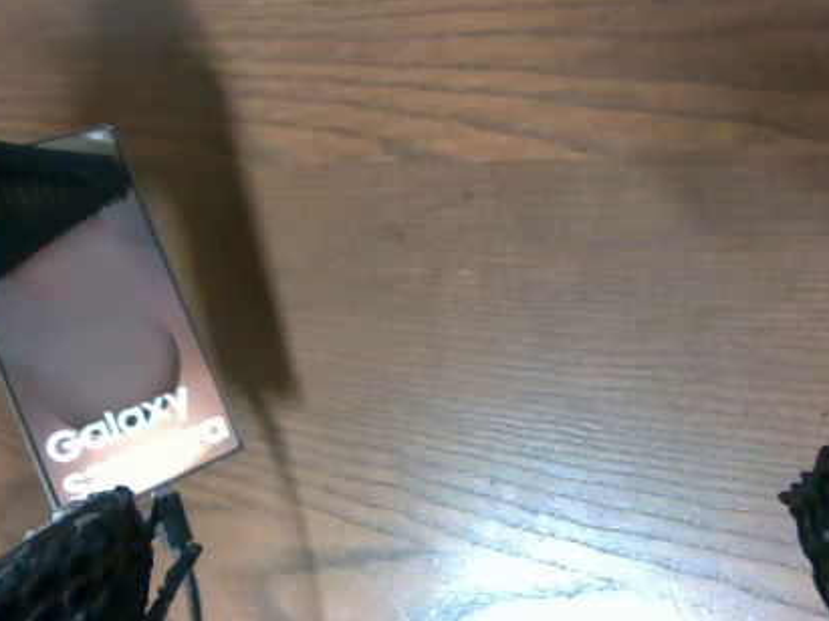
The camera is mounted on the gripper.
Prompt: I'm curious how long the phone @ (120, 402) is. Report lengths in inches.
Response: The longest side of the phone @ (120, 402) is approximately 4.5 inches.

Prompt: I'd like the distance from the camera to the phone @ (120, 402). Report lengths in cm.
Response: Looking through the camera, the phone @ (120, 402) is about 27.9 centimeters away.

